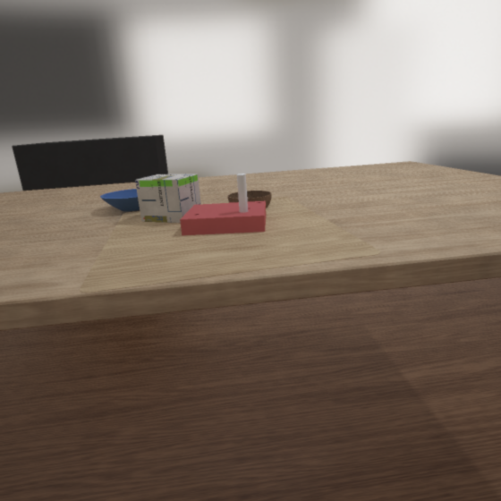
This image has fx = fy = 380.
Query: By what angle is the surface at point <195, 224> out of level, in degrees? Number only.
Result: 89
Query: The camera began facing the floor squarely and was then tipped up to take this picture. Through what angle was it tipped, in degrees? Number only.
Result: 72
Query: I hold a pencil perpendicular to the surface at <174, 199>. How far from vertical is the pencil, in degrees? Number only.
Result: 90
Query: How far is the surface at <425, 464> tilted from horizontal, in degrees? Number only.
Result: 0
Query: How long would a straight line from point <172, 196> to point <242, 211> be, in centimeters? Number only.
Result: 13
